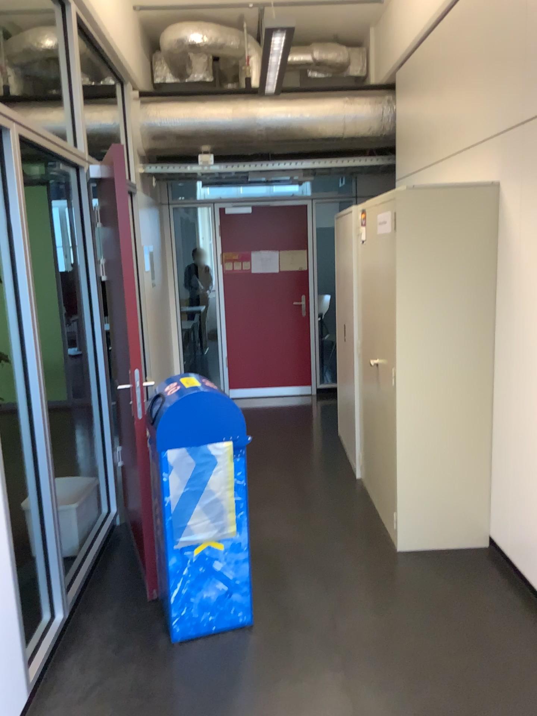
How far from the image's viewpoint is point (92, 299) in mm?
3377

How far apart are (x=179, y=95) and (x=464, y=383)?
3.18 metres

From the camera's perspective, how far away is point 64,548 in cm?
257

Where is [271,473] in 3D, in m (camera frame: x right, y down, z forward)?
(0.03, 0.89, 4.26)

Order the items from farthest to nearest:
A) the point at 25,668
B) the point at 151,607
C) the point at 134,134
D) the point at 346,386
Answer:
the point at 134,134 > the point at 346,386 > the point at 151,607 > the point at 25,668

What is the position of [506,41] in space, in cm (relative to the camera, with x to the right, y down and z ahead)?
(109, -141, 269)

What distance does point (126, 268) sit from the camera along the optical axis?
307cm

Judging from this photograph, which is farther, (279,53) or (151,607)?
(279,53)

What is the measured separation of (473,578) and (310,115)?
374 cm

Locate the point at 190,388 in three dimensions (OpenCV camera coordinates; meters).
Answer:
(-0.32, 0.16, 2.42)

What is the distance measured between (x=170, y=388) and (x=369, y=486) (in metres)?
1.91

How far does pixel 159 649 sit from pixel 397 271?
6.62 feet

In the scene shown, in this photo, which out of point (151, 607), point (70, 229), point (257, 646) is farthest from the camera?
point (70, 229)

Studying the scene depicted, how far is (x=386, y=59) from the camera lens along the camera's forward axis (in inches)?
190

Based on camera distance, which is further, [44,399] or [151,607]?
[44,399]

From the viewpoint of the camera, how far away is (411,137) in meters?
4.29

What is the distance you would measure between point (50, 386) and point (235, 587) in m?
1.52

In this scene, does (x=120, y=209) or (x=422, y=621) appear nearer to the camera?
(x=422, y=621)

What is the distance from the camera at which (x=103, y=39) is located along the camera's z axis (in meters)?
3.74

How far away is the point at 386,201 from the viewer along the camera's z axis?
3434mm

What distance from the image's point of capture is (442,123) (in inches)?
142

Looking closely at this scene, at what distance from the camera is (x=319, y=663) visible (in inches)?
91.3

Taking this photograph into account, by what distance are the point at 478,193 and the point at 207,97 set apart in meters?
2.55
